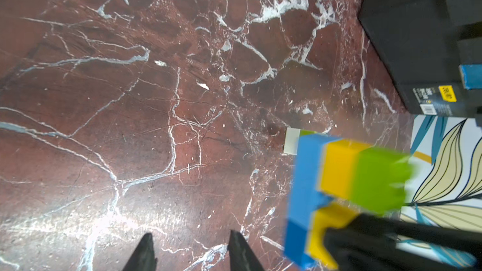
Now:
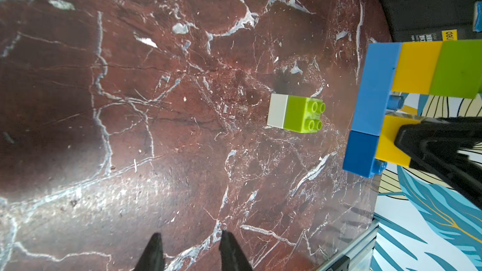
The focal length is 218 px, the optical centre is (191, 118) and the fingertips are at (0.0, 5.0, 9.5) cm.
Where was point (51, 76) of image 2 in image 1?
[149, 104]
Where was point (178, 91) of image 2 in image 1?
[219, 119]
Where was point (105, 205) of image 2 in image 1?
[167, 193]
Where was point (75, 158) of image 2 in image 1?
[154, 157]
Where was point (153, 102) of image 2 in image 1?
[203, 125]
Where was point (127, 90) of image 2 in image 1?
[188, 116]
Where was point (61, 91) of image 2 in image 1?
[153, 113]
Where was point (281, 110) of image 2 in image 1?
[294, 142]
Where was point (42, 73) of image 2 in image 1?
[145, 101]
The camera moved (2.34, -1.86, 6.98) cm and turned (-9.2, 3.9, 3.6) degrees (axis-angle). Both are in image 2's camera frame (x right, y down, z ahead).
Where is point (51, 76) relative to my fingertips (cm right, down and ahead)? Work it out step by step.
Match in image 1: (149, 104)
Lens distortion: small
With the camera's turn undone = (149, 104) rotated by (9.2, -3.9, -3.6) degrees = (130, 71)
Disparity in x = 130 − 51 = 79 px
Pixels from centre = 130 − 191 = -61 px
Depth = (focal length × move right − pixels from centre × move ahead) ÷ disparity = (218 × 2.34 − (-61) × 6.98) ÷ 79 = (510.12 − (-425.78)) ÷ 79 = 935.9 ÷ 79 = 11.8 cm
Right of the camera ≈ -7.6 cm
Down from the camera ≈ -2.1 cm
Offset = (right, down, depth) − fingertips = (-7.6, -2.1, 11.8) − (0.0, 5.0, 9.5) = (-7.6, -7.1, 2.3) cm
Would closing now pinch that exact spot? no
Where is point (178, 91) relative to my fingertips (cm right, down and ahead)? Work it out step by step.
Match in image 1: (219, 119)
Lens distortion: small
With the camera's turn undone = (219, 119) rotated by (9.2, -3.9, -3.6) degrees = (203, 83)
Disparity in x = 203 − 178 = 25 px
Pixels from centre = 203 − 191 = 12 px
Depth = (focal length × move right − pixels from centre × move ahead) ÷ disparity = (218 × 2.34 − 12 × 6.98) ÷ 25 = (510.12 − 83.76) ÷ 25 = 426.36 ÷ 25 = 17.1 cm
Right of the camera ≈ -1.0 cm
Down from the camera ≈ -1.9 cm
Offset = (right, down, depth) − fingertips = (-1.0, -1.9, 17.1) − (0.0, 5.0, 9.5) = (-1.0, -6.9, 7.6) cm
Would closing now pinch that exact spot? no
